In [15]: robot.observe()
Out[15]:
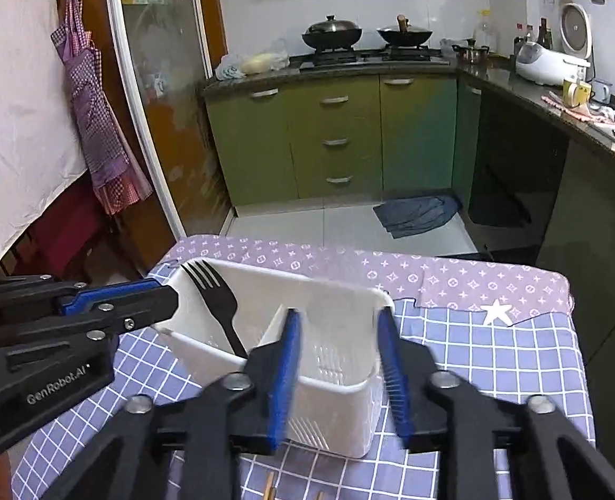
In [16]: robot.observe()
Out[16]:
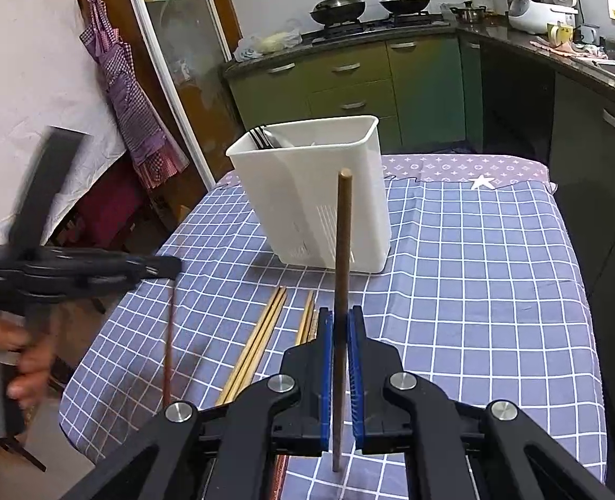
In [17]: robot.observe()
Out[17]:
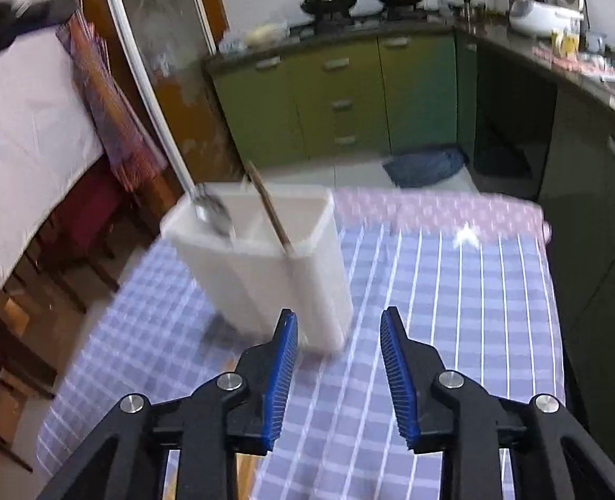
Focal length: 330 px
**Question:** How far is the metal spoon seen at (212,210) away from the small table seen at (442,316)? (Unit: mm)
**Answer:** 254

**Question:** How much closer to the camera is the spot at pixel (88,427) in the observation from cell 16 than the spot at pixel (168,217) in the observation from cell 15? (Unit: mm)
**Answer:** 938

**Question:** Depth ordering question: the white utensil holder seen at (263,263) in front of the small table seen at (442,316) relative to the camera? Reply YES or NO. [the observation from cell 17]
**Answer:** YES

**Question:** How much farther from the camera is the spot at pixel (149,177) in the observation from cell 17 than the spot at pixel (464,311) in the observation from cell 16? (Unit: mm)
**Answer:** 1027

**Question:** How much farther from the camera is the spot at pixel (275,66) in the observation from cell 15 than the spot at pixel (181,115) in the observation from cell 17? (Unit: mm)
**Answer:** 279

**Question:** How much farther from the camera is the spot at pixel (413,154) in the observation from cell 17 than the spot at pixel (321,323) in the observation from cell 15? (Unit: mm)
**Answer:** 1605

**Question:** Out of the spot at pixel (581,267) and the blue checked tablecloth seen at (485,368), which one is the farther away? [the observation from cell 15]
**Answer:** spot at pixel (581,267)

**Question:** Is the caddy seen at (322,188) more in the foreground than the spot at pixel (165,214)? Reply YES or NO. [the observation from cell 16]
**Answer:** YES

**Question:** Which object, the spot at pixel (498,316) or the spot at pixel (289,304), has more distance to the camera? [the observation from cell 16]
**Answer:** spot at pixel (289,304)

